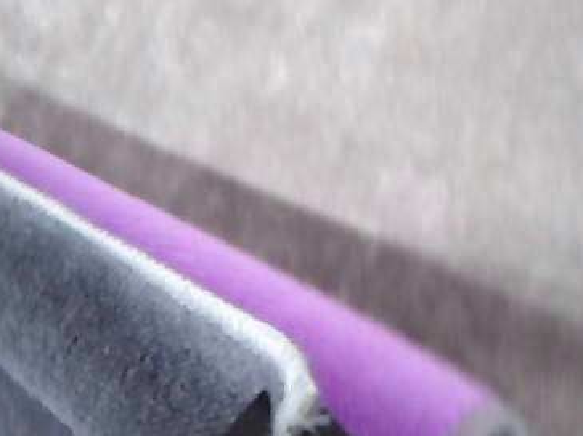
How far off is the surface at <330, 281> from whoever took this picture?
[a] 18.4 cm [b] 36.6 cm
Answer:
a
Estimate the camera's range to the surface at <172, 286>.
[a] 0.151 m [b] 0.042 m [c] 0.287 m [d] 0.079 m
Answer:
a
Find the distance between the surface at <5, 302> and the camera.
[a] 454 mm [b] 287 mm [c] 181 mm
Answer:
c
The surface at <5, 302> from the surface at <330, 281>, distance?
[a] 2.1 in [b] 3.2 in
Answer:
b
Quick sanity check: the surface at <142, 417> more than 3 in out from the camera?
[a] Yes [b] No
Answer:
a
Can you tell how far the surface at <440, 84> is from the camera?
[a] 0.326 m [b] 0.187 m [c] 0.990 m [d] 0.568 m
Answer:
b
